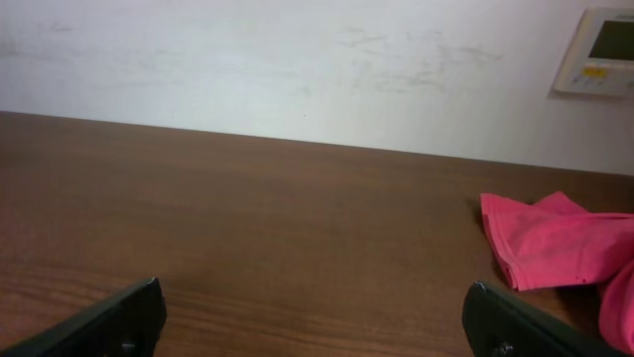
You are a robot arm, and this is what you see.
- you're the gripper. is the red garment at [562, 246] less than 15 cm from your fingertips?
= No.
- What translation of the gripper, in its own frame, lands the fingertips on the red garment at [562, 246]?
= Right by 26.4 cm, down by 13.7 cm and forward by 20.9 cm.
